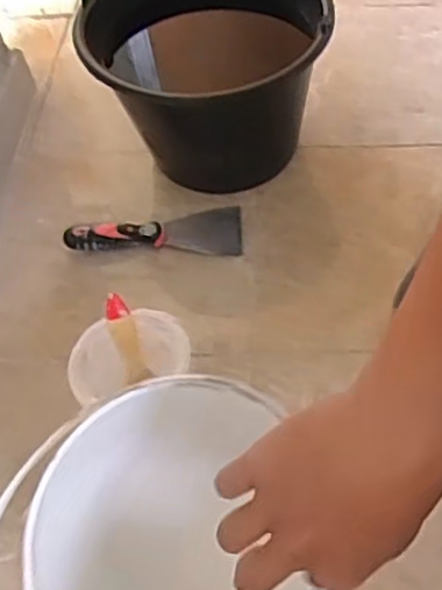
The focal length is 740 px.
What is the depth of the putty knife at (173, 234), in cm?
84.4
